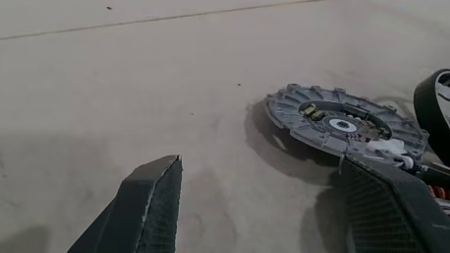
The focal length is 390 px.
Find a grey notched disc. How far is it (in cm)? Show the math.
Position in the image: (340, 123)
Edge pixels: (270, 95), (421, 155)
Apparent size = sqrt((421 - 270)**2 + (155 - 95)**2) = 162 px
True size ~ 8.3 cm
Distance from the camera = focal length * true size / apparent size = 390 * 8.3 / 162 = 20.0 cm
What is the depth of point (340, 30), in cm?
33.7
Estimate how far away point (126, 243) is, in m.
0.07
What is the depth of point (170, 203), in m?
0.10
